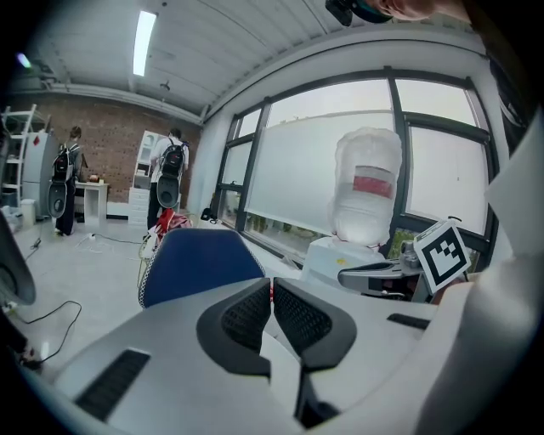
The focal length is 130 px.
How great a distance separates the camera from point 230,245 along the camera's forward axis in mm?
496

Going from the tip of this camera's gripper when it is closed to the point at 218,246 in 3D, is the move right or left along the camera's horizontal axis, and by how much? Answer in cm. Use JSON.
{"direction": "left", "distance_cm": 20.6}

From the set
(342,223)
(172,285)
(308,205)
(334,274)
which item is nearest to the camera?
(172,285)

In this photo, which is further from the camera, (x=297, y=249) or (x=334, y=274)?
(x=297, y=249)

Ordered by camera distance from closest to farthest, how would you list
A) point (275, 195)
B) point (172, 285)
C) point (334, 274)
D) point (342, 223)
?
point (172, 285) < point (334, 274) < point (342, 223) < point (275, 195)

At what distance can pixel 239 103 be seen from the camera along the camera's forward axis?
6.456 feet

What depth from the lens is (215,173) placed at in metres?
2.423

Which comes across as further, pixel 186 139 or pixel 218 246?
pixel 186 139

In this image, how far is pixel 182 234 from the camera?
385 millimetres

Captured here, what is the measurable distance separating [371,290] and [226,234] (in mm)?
485

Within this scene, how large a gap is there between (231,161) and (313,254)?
7.775 feet

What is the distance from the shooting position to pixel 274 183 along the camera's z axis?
1642 millimetres

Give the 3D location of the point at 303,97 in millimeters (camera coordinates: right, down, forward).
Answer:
(441, -1659, 1398)

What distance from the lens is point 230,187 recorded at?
2213 millimetres

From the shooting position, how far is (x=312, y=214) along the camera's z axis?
1309 mm

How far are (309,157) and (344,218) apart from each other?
3.561 ft

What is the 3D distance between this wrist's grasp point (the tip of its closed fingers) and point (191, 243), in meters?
0.401

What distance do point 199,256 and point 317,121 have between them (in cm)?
169.4

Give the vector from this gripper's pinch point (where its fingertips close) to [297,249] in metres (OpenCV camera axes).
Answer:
(0.300, 0.336, 1.345)

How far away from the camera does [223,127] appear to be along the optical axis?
7.489 ft

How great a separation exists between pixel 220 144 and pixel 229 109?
0.804 meters

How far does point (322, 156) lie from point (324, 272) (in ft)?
3.922

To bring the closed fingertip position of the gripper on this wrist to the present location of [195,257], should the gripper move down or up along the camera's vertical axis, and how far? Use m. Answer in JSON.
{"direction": "down", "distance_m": 0.089}

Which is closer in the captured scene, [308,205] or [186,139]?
[308,205]

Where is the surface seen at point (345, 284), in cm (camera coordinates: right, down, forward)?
(12.0, 11.1, 17.9)

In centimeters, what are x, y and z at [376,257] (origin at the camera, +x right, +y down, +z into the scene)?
(41.1, 16.4, 40.8)

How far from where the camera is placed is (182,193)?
114.60 inches
